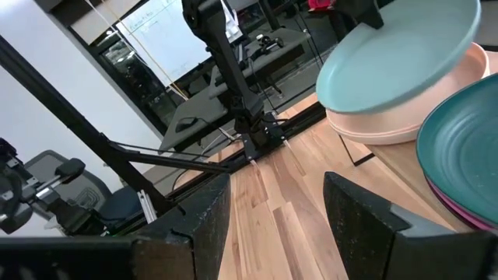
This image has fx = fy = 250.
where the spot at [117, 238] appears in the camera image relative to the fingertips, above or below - below
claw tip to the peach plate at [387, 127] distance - 10.1 in
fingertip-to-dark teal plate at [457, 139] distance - 8.1 in
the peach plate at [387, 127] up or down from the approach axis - down
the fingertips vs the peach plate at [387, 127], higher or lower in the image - lower
